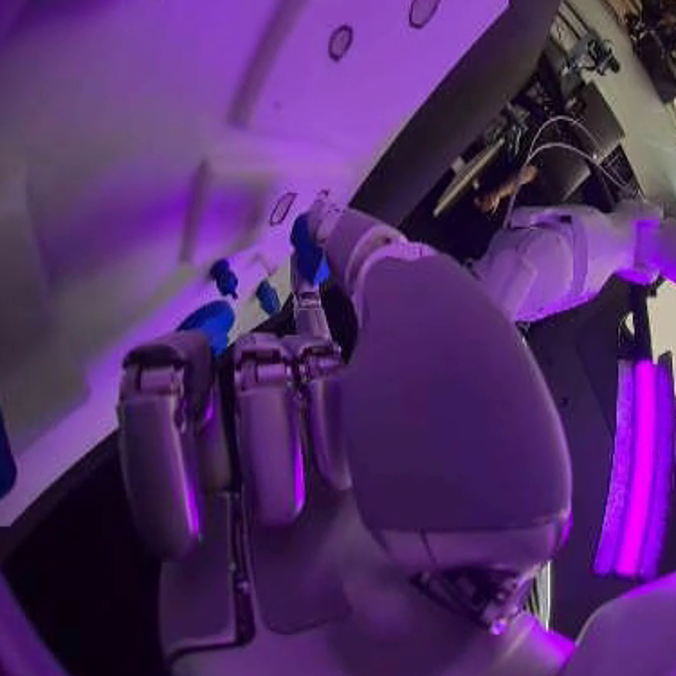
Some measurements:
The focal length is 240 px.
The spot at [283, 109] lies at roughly 8 cm from the camera.
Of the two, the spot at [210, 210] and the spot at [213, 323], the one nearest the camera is the spot at [210, 210].
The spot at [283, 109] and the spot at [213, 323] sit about 13 cm from each other.
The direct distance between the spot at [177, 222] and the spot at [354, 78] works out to 10 cm.
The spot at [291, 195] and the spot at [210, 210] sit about 6 cm from each other.
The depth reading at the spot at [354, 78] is 9 cm.
